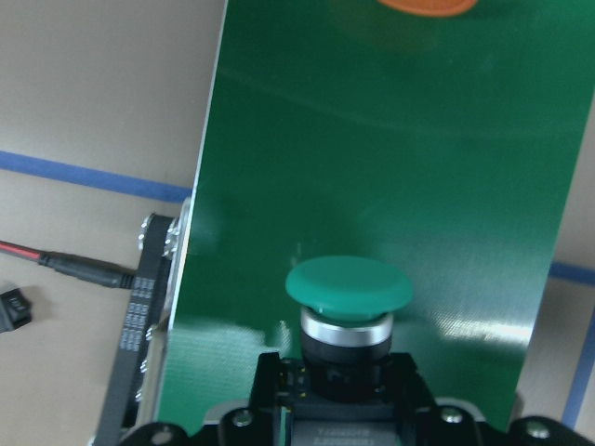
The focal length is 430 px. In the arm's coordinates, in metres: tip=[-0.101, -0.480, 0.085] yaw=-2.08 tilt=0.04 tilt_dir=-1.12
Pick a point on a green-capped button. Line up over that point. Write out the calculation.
Green-capped button: at (346, 288)
Going straight down, the gripper lands at: (333, 379)
Error right in the picture ≈ 0.003 m
Error up in the picture ≈ 0.037 m
Picture right, in the arm's axes = (cos(yaw), sin(yaw)) = (cos(-2.08), sin(-2.08)) = (-0.487, -0.873)
Picture up, in the arm's axes = (-sin(yaw), cos(yaw)) = (0.873, -0.487)
Move = error right · picture right + error up · picture up = 0.003 · (-0.487, -0.873) + 0.037 · (0.873, -0.487) = (0.031, -0.021) m
Target = tip + move = (-0.101, -0.480) + (0.031, -0.021) = (-0.070, -0.501) m
Distance to move = √(0.031² + (-0.021)²) = 0.037 m
Lined up before moving (within 0.02 m)? 0.037 ≥ 0.02, so no
